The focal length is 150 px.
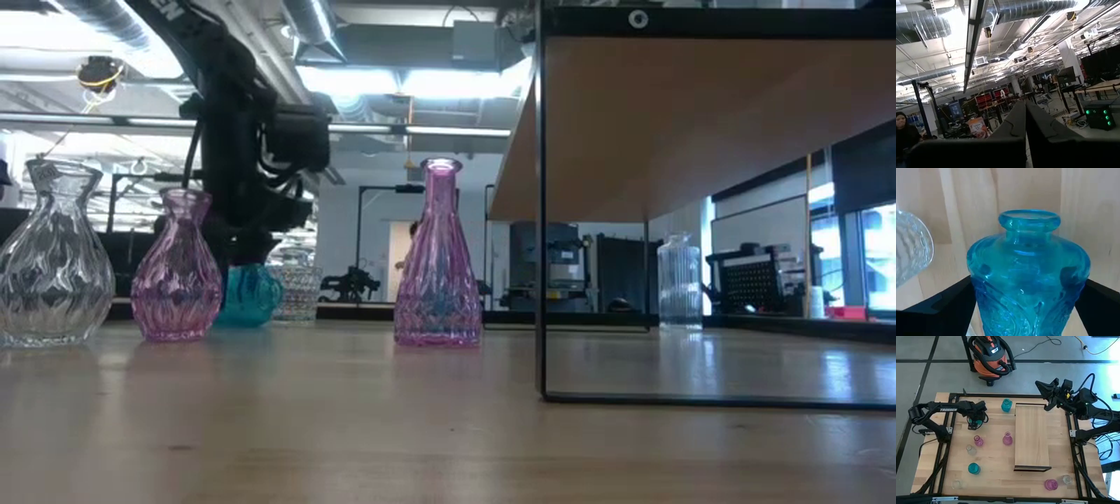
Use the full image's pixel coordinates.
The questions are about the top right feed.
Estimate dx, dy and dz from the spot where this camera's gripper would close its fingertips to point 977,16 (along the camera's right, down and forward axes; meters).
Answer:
(-0.387, -0.866, 1.772)

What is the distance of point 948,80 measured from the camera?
16.813 feet

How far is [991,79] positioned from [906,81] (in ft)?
8.512

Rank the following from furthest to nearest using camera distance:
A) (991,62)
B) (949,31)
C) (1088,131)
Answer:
(991,62) → (1088,131) → (949,31)

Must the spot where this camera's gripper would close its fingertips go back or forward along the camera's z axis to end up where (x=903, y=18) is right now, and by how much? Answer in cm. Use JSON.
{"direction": "forward", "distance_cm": 181.8}

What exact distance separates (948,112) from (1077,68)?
3980mm

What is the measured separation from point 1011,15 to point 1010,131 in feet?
9.332

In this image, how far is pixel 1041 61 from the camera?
544.3 centimetres

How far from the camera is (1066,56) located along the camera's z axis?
5.023 metres

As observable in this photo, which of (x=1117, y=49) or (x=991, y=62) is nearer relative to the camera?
(x=1117, y=49)

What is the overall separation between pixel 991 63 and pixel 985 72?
355mm

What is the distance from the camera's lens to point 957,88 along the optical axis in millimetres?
5148

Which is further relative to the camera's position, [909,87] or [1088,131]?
[909,87]

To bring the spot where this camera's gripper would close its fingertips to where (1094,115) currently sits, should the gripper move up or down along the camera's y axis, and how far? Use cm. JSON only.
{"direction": "down", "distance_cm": 69.5}

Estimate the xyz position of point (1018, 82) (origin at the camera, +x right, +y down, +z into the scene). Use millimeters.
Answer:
(355, -43, 5427)

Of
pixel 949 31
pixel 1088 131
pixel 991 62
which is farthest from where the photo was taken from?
pixel 991 62

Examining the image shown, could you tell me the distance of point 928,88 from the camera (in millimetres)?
2619

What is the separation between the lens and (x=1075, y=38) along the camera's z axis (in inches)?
194.98

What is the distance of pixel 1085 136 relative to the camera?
10.507 feet

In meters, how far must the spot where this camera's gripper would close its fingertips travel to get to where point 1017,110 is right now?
0.022

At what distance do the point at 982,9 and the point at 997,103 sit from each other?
12.170 feet

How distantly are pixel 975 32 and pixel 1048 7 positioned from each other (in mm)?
1501

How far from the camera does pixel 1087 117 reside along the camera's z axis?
352.9 cm

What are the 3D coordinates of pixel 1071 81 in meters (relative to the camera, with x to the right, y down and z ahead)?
(1.736, -0.084, 4.168)

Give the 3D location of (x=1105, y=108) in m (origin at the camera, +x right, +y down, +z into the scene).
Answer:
(2.018, 0.499, 3.138)

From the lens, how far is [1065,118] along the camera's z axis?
418.4 cm

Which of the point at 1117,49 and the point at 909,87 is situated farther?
the point at 909,87
